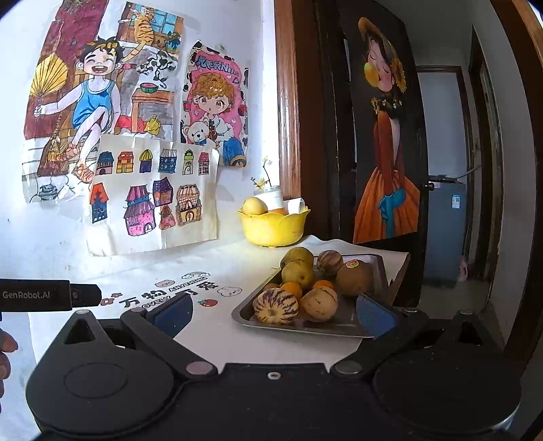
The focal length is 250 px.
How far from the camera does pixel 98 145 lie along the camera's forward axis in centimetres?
40.9

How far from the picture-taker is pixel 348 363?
5.7cm

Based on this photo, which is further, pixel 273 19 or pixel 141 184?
pixel 273 19

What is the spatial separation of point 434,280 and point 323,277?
1.742 metres

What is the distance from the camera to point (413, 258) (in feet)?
4.495

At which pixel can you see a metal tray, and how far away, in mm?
(382, 268), 420 mm

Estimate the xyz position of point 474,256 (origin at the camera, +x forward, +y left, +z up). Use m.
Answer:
(1.810, -1.866, -0.205)

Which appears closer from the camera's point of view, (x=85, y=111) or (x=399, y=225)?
(x=85, y=111)

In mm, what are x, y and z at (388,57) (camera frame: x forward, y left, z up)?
(1059, -641, 989)

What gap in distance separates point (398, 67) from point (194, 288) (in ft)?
5.037

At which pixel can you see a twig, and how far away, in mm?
(268,171), 826 mm

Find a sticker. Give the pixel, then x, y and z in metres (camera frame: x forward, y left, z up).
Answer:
(352,264), at (0.363, -0.116, -0.045)

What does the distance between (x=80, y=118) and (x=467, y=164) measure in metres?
2.637

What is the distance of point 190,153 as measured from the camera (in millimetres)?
605

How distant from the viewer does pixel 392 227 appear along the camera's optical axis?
118.7 centimetres

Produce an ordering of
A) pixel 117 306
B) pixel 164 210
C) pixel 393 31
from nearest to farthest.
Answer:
pixel 117 306
pixel 164 210
pixel 393 31

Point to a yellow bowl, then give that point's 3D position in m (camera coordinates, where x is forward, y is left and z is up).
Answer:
(273, 227), at (0.659, 0.002, 0.017)

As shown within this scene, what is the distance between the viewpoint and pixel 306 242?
0.743 metres

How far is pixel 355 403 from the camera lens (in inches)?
1.71

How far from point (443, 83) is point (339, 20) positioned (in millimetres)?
1669

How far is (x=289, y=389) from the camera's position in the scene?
1.94 inches

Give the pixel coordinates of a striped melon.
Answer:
[276, 306]
